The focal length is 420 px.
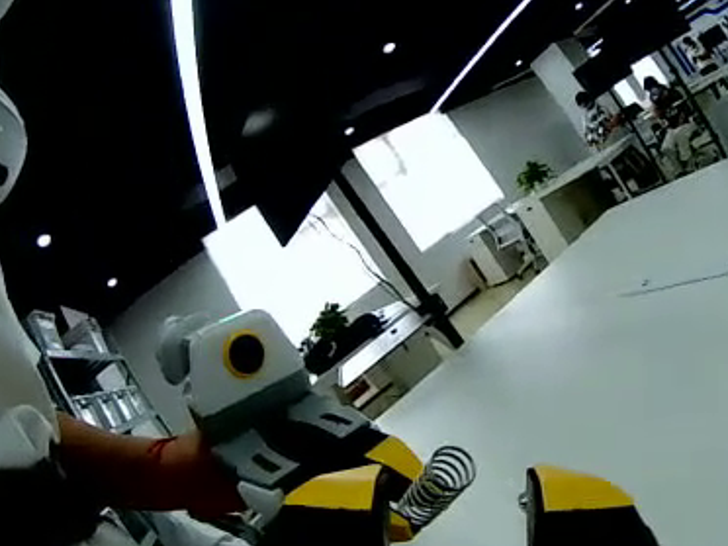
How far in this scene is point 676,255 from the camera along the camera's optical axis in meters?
0.532

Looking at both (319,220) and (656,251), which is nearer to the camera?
(656,251)

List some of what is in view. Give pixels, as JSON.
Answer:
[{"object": "window", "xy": [413, 186]}]

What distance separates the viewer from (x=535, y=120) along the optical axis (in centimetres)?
564.1

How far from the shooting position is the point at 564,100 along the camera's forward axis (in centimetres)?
504.7

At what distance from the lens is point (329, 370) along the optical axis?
90.39 inches

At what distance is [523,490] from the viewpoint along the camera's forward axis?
34.1 centimetres

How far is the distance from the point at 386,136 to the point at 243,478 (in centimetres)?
568.8

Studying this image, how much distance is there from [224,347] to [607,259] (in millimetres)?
805

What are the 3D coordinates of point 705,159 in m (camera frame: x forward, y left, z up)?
(2.992, -3.358, 1.207)

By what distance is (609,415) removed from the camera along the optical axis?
34.5 centimetres

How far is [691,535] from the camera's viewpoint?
16.0 cm

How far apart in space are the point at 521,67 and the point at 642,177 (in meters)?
2.954

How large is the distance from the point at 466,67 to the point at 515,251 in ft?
8.108

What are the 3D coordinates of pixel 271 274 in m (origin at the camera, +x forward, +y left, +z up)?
(4.806, 1.106, -0.021)

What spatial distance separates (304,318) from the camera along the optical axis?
15.641 feet

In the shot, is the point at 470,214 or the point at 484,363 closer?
the point at 484,363

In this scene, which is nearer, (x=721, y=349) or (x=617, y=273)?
(x=721, y=349)
